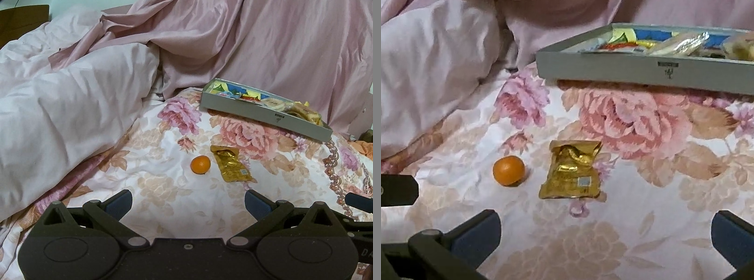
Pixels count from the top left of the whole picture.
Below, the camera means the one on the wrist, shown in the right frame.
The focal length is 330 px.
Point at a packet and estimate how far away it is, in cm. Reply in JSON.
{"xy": [572, 169], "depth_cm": 34.9}
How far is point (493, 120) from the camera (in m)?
0.461
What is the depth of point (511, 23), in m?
0.538
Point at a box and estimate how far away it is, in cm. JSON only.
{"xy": [674, 76], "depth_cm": 34.9}
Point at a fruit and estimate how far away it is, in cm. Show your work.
Position in the image: (509, 171)
Opposite edges: (509, 155), (509, 187)
Apparent size = 187 - 155 = 32 px
True size ~ 3.4 cm
Depth = focal length * true size / apparent size = 330 * 3.4 / 32 = 35.1 cm
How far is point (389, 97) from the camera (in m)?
0.354
